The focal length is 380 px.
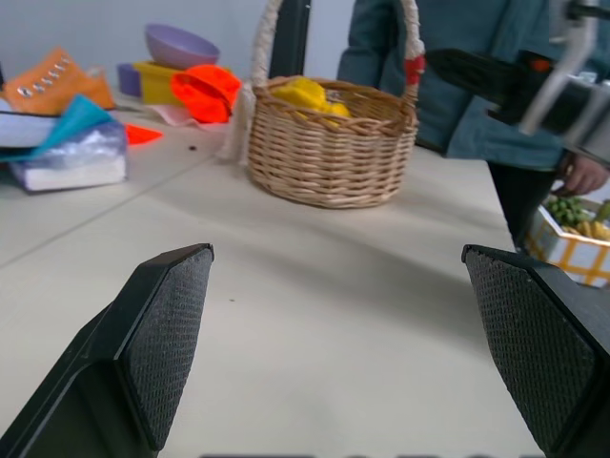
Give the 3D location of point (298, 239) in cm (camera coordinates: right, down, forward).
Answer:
(-0.6, 0.7, 34.6)

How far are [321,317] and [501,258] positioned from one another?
0.183m

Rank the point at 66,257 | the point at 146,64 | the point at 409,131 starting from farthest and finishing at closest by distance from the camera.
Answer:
the point at 146,64 → the point at 409,131 → the point at 66,257

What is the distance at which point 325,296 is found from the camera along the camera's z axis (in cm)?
27.7

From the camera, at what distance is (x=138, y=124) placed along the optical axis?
0.575 meters

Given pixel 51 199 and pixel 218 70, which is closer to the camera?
pixel 51 199

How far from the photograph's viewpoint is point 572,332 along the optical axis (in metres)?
0.061

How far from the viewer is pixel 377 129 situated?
381mm

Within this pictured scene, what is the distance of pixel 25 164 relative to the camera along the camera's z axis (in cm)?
34.0

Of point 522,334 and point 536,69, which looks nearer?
point 522,334

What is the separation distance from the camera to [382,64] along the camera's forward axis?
764 mm

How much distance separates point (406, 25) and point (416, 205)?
20.4 centimetres

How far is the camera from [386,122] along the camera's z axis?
0.383 meters

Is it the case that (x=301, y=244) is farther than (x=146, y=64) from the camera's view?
No

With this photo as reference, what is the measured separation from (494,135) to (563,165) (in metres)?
0.161

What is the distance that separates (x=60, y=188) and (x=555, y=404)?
1.387 ft

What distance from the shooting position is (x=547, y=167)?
726mm

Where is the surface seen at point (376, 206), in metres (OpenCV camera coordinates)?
(0.081, -0.029, 0.435)

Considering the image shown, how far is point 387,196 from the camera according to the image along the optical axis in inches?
17.09

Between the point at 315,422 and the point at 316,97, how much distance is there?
340mm

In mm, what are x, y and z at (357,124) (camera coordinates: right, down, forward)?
(52, -106, 372)

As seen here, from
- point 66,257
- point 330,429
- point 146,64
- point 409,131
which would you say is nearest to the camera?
point 330,429

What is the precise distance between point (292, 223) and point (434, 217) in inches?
6.88
